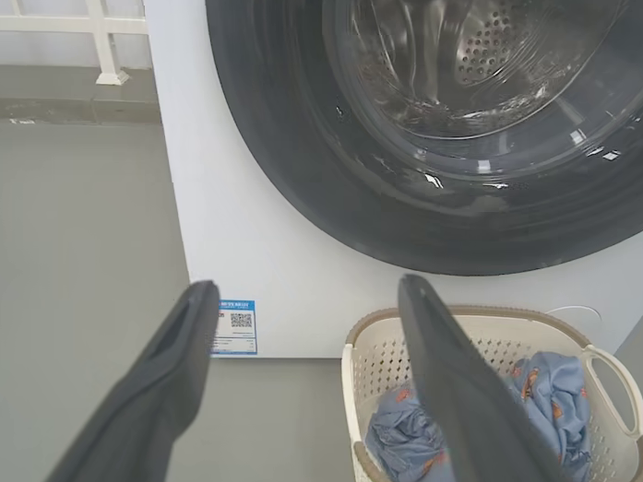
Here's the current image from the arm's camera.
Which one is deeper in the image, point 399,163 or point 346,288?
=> Point 346,288
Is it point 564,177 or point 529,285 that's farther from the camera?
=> Point 529,285
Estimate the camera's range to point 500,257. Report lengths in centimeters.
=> 46.1 cm
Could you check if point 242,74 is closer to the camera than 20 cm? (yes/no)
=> No
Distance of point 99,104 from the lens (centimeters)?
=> 105.2 cm
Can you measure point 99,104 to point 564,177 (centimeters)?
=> 101.5 cm
